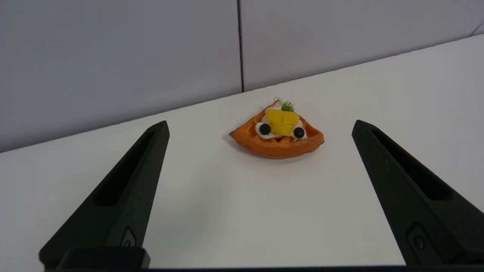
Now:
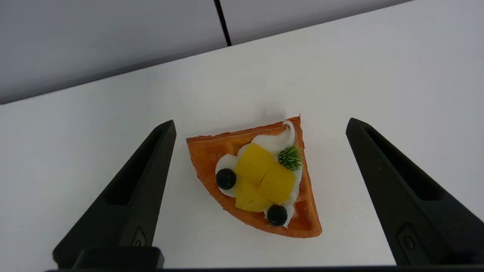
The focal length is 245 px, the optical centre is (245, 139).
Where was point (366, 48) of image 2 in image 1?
[322, 91]
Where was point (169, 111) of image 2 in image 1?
[209, 127]
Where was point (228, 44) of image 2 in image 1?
[242, 90]
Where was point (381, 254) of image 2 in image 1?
[353, 200]
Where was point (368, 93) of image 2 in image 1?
[328, 112]
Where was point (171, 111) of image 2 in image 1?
[210, 127]
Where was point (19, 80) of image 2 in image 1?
[115, 112]
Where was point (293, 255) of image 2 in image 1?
[297, 206]
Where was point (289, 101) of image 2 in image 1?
hidden
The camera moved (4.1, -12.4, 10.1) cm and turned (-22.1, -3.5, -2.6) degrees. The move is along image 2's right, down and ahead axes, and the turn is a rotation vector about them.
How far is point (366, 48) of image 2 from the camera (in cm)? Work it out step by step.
In image 1: (322, 91)
Lens distortion: small
Without the rotation = (322, 91) rotated by (22.1, 3.5, 2.6) degrees = (359, -19)
Parallax in y = -19 - 48 = -67 px
Pixels from centre = -19 - 139 = -158 px
Depth = (focal length · move down - pixels from centre · move ahead) / parallax = (245 · (-12.4) - (-158) · 10.1) / (-67) = (-3038 - (-1595.8)) / (-67) = -1442.2 / (-67) = 21.5 cm
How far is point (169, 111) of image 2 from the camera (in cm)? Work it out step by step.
In image 1: (209, 127)
Lens distortion: small
Without the rotation = (209, 127) rotated by (22.1, 3.5, 2.6) degrees = (224, 24)
Parallax in y = 24 - 111 = -87 px
Pixels from centre = 24 - 139 = -115 px
Depth = (focal length · move down - pixels from centre · move ahead) / parallax = (245 · (-12.4) - (-115) · 10.1) / (-87) = (-3038 - (-1161.5)) / (-87) = -1876.5 / (-87) = 21.6 cm
